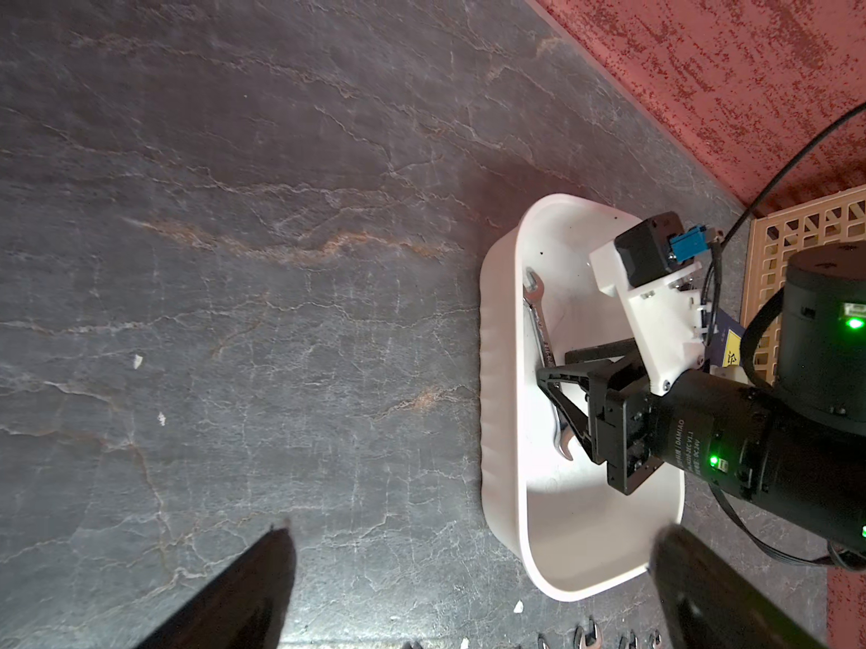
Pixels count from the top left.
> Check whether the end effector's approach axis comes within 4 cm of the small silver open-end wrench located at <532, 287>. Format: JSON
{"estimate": false}
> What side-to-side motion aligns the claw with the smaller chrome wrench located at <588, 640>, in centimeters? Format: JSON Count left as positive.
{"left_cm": -9.8}
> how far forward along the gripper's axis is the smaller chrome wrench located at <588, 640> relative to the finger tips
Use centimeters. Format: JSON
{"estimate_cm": 11.3}
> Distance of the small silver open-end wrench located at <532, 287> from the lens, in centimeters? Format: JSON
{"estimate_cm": 32.0}
